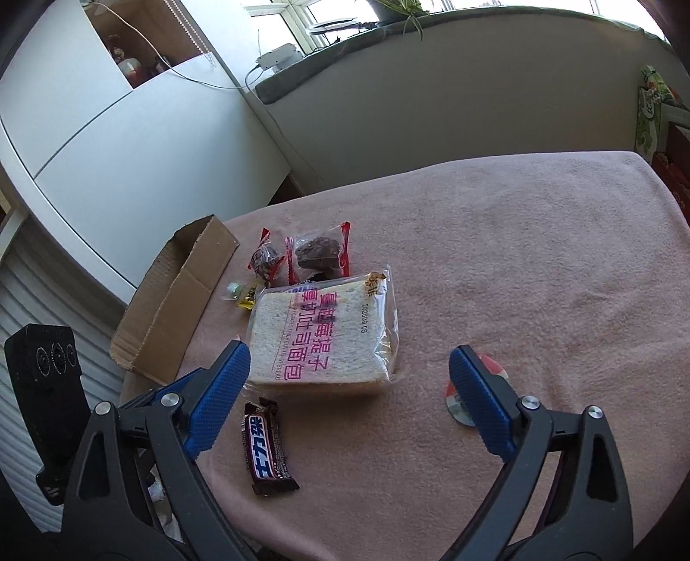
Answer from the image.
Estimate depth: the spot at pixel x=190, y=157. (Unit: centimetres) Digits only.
52.9

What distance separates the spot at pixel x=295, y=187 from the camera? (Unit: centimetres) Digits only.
91.4

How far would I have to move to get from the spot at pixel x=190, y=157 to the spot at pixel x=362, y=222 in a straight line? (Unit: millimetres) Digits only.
517

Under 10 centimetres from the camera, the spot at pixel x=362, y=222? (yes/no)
no

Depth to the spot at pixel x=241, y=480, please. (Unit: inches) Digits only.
6.2

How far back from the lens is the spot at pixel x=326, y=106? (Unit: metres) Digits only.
0.637

